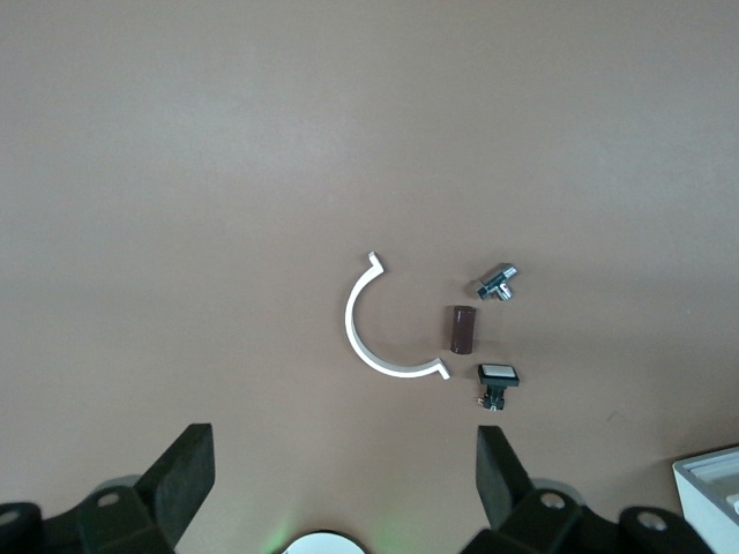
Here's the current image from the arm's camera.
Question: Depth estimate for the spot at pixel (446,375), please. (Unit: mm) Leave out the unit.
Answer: 613

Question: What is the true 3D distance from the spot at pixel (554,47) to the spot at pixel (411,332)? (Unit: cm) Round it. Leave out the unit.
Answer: 40

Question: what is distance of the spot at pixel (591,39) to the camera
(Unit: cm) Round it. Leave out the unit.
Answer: 54

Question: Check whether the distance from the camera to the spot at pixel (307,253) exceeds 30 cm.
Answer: Yes.

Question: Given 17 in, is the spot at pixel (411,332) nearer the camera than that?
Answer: No.

